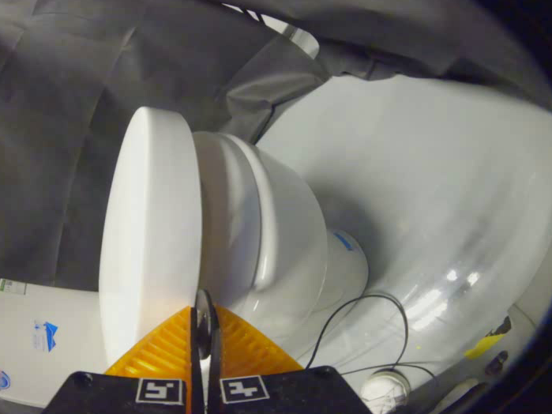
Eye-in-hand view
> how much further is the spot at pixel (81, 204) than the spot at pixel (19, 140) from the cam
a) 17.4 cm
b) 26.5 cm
b
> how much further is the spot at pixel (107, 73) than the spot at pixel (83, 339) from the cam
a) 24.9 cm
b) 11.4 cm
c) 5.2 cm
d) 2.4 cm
a
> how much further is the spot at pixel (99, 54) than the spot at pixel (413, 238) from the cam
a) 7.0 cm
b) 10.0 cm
a
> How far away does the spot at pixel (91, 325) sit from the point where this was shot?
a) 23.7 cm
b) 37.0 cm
b
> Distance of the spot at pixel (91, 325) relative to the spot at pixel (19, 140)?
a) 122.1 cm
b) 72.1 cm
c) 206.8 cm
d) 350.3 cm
b
